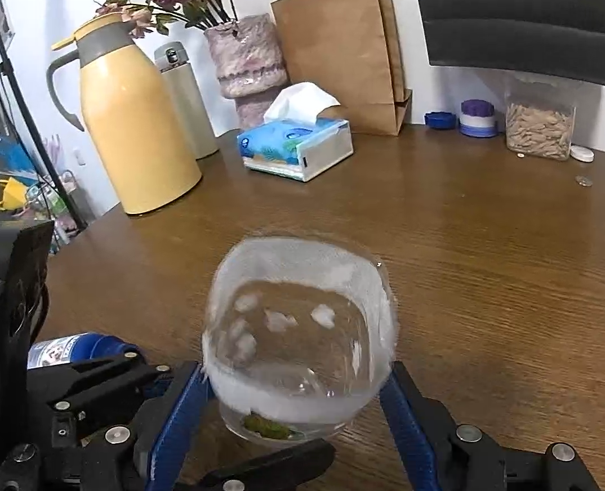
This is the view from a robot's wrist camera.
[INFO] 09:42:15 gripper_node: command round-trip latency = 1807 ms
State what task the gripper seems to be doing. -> Holding a clear container
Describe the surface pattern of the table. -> The table has a brown wood-grain pattern with fine streaks.
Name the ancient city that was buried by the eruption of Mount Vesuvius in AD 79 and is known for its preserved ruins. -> Pompeii
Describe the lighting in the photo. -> Fairly bright indoor lighting
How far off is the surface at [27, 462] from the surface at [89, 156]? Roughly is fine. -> 166 cm
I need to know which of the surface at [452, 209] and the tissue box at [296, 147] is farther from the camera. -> The tissue box at [296, 147]
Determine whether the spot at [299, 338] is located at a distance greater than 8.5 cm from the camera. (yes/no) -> Yes
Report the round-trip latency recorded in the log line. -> The recorded round-trip latency is 1807 ms.
